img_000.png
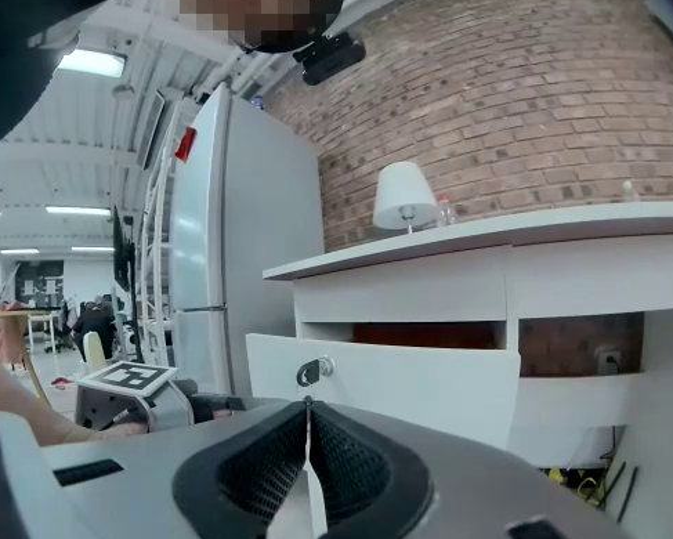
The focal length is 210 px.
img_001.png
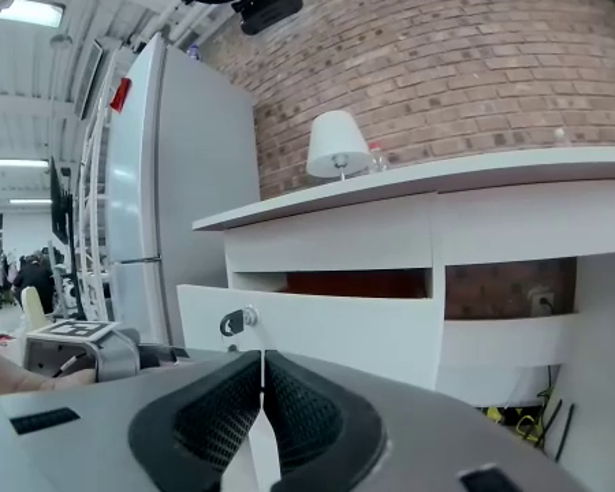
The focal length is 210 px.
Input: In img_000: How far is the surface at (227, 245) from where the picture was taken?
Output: Depth: 55.4 centimetres.
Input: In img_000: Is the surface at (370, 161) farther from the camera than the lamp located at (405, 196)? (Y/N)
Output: Y
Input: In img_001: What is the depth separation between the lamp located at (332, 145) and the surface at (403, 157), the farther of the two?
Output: 12.1 centimetres behind.
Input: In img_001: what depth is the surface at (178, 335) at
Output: The camera is 49.8 centimetres from the surface at (178, 335).
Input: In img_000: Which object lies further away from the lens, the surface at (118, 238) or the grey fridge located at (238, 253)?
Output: The surface at (118, 238), it's more distant.
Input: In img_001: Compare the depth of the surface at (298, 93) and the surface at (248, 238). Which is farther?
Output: The surface at (298, 93), by depth.
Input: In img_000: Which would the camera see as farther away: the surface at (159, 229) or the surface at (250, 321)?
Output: My answer is the surface at (159, 229).
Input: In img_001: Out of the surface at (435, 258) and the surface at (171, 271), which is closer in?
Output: The closer one is the surface at (435, 258).
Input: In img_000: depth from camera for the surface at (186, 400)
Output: Close to 9.6 centimetres.
